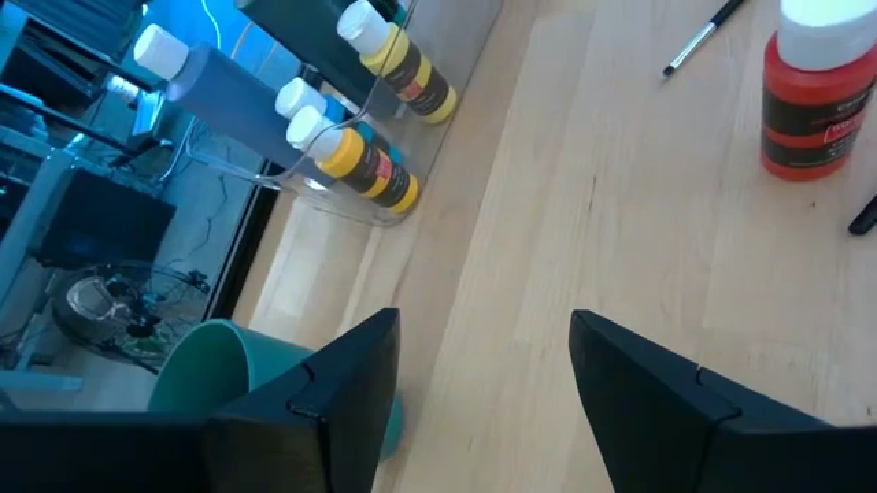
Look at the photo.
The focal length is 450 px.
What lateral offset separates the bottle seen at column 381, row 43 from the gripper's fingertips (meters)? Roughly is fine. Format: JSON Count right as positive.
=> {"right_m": -0.05}
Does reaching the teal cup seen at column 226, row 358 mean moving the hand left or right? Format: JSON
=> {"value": "left"}
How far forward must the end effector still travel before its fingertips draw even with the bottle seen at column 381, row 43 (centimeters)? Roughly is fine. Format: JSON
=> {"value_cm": 22}
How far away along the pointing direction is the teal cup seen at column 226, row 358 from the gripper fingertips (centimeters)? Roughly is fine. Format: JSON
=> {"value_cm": 10}
